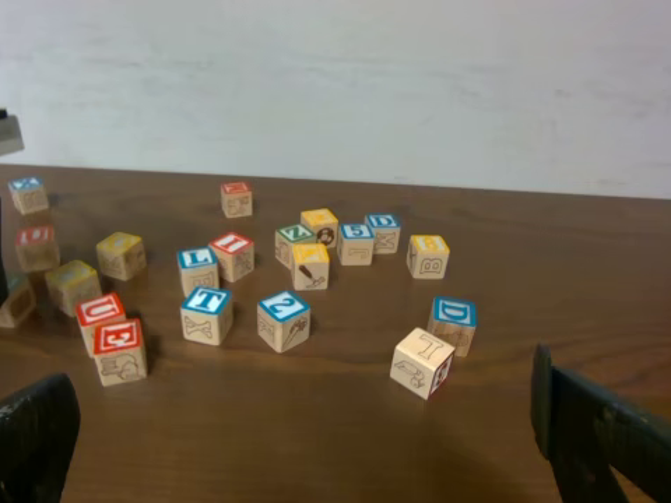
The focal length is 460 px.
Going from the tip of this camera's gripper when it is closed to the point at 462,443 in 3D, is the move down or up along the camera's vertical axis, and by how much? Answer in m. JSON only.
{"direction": "down", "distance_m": 0.084}

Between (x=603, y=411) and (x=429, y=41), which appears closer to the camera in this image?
(x=603, y=411)

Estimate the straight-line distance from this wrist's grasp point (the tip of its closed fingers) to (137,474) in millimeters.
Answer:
205

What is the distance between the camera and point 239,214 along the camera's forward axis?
51.0 centimetres

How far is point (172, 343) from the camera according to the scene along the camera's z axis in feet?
1.10

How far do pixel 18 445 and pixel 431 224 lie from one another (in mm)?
492

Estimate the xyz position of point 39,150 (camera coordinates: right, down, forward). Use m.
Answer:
(-0.405, -0.139, 0.588)

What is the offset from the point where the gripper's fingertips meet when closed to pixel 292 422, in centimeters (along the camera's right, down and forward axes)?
(-2.0, 7.4, 19.1)

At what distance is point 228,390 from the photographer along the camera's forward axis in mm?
303

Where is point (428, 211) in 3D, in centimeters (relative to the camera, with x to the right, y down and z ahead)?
(11.1, -4.8, 55.9)

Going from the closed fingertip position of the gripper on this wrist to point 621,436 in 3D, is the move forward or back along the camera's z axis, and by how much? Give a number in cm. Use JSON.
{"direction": "back", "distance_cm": 1.8}

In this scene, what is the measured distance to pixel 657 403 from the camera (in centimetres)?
32.9

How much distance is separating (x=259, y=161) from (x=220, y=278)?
0.806 feet

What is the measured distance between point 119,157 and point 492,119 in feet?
1.61

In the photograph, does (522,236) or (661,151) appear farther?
(661,151)

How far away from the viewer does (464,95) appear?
0.57 m

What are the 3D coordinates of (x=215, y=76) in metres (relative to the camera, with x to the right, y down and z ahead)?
(-0.147, -0.216, 0.546)

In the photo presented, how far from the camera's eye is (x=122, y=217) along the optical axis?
0.49m

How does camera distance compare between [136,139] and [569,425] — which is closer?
[569,425]

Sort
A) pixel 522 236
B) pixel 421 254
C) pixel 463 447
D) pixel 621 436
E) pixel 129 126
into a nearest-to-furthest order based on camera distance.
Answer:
pixel 621 436 < pixel 463 447 < pixel 421 254 < pixel 522 236 < pixel 129 126

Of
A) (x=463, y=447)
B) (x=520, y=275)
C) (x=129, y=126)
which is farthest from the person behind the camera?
(x=129, y=126)

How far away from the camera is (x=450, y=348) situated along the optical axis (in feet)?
1.01

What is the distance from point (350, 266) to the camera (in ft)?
1.45

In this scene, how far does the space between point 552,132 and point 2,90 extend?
70.5cm

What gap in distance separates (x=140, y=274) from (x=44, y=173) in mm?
297

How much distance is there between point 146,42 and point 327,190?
0.28 meters

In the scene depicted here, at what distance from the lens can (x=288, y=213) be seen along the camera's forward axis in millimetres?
529
